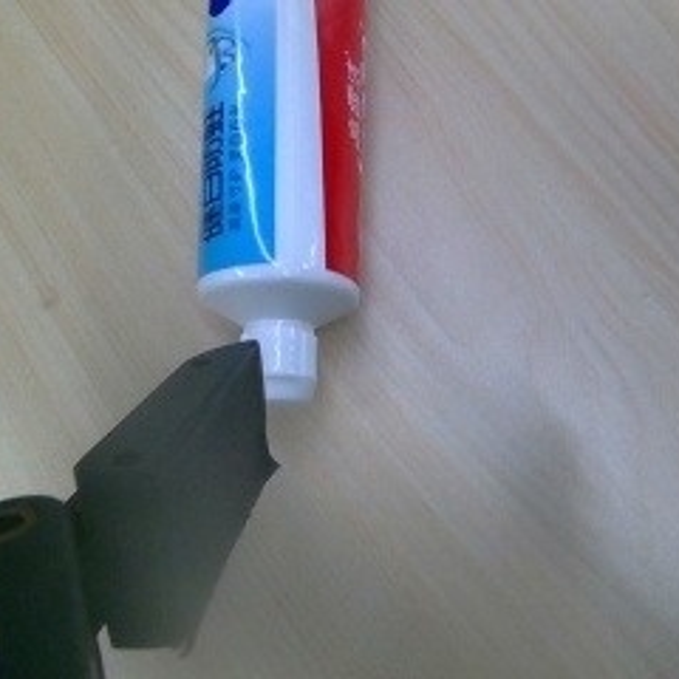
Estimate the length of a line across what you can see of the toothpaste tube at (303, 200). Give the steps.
True size ≈ 3.5 cm
Opposite edges: (203, 197), (358, 202)
Apparent size = √((358 − 203)² + (202 − 197)²) = 155 px
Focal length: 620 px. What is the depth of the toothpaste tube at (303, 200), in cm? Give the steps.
Distance from the camera = focal length × true size ÷ apparent size = 620 × 3.5 ÷ 155 = 14.0 cm
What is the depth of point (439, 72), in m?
0.184
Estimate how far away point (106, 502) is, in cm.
6.4
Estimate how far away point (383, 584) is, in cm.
15.2
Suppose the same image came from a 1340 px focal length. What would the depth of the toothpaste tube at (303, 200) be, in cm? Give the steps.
Distance from the camera = focal length × true size ÷ apparent size = 1340 × 3.5 ÷ 155 = 30.3 cm
